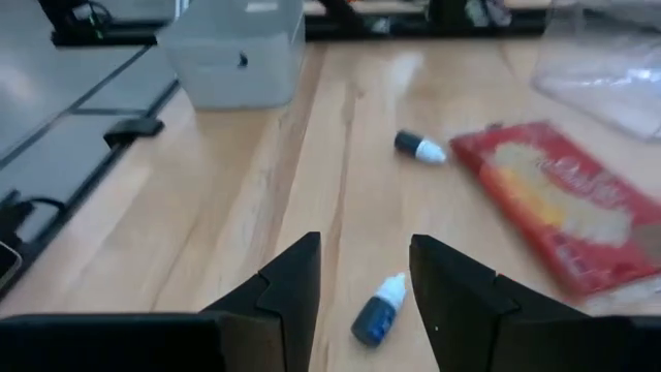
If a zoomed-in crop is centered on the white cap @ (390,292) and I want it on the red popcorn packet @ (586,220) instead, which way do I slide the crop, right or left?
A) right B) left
A)
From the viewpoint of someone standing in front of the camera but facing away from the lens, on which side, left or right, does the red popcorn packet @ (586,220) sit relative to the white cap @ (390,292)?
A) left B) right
B)
